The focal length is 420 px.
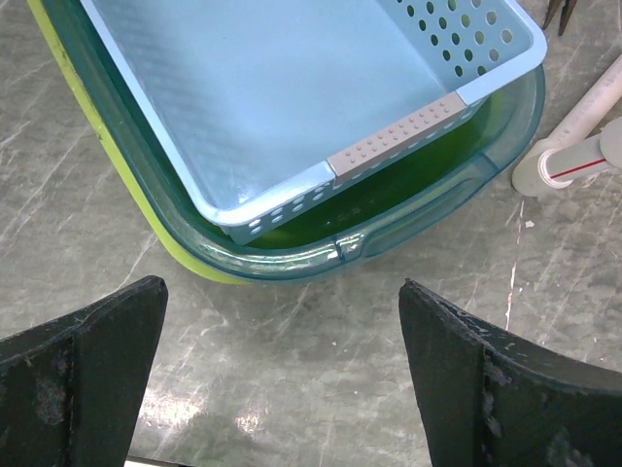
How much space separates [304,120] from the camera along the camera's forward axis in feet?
0.993

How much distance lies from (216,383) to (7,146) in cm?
26.8

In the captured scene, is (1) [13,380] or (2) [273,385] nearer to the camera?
(1) [13,380]

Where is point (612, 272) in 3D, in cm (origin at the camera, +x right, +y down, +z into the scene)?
(27.8, 3.6, 39.1)

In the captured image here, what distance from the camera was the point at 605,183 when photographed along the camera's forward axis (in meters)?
0.400

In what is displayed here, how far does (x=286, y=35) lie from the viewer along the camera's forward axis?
32.3 cm

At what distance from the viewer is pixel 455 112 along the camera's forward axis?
0.214 meters

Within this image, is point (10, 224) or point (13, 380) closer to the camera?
point (13, 380)

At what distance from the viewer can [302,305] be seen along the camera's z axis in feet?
1.175

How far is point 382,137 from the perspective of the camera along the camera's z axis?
20.8cm

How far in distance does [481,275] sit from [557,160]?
0.114 m

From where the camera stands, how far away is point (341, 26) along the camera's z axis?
1.072 feet

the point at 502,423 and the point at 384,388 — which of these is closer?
the point at 502,423

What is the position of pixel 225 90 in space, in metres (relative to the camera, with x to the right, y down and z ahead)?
(-0.063, -0.105, 0.306)

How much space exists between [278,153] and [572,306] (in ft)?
0.987

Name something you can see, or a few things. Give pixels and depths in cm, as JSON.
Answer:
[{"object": "stacked baskets", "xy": [295, 88], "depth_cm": 31.0}]

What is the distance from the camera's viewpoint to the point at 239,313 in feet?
1.155

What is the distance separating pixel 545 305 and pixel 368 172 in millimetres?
235
